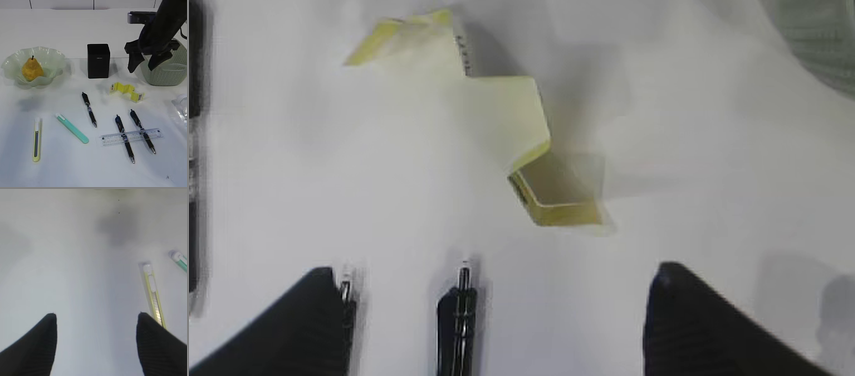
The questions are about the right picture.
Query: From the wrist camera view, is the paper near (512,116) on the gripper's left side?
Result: no
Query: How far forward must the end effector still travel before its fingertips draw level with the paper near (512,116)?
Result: 12.9 centimetres
